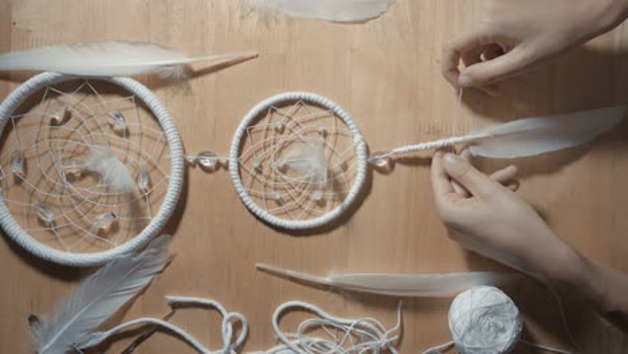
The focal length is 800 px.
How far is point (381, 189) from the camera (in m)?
0.85
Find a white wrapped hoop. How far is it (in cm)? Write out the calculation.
Position in the image: (357, 148)
Edge pixels: (234, 137), (362, 185)
Size in the image = √((362 − 234)² + (185 − 137)²) = 137 px
Real size ≈ 14.5 cm
Depth = focal length × real size ÷ size in the image = 800 × 14.5 ÷ 137 = 84.7 cm
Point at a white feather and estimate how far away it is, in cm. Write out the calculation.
Position in the image: (401, 280)
Edge pixels: (259, 267), (511, 280)
Size in the image = √((511 − 259)² + (280 − 267)²) = 252 px
Real size ≈ 26.6 cm
Depth = focal length × real size ÷ size in the image = 800 × 26.6 ÷ 252 = 84.4 cm
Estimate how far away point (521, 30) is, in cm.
77.7
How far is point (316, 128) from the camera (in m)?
0.85
